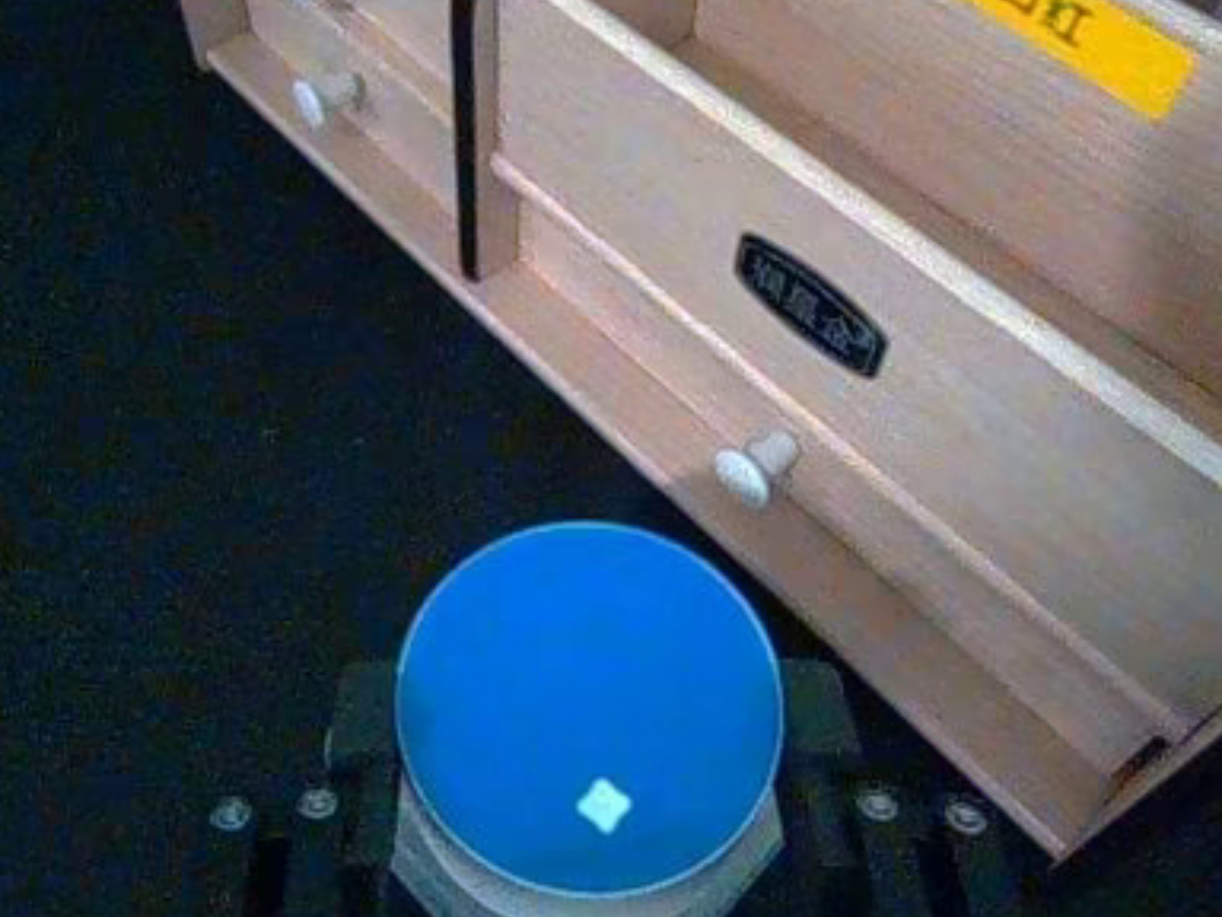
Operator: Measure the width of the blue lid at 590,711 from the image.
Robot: 4.6 centimetres
